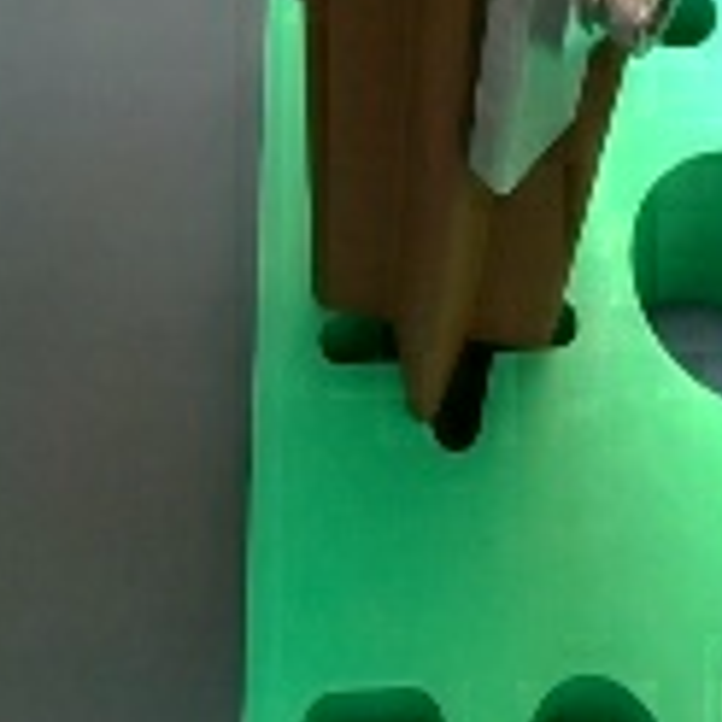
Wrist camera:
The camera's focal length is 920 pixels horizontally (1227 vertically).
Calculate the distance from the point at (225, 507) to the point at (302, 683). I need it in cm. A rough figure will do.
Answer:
About 7 cm
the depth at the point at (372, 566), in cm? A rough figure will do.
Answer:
About 18 cm
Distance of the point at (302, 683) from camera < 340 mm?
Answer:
Yes
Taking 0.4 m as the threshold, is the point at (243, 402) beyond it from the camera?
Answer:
No
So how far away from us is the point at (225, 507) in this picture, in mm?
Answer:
About 237 mm
